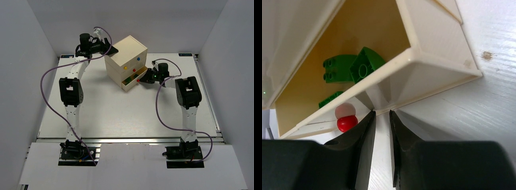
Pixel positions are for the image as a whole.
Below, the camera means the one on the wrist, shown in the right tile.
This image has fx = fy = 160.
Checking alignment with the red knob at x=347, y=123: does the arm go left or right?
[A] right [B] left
[B]
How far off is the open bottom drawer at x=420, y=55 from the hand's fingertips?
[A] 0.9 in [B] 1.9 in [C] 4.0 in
[C]
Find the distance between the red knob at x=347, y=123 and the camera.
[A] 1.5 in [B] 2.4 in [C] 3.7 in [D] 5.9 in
[D]
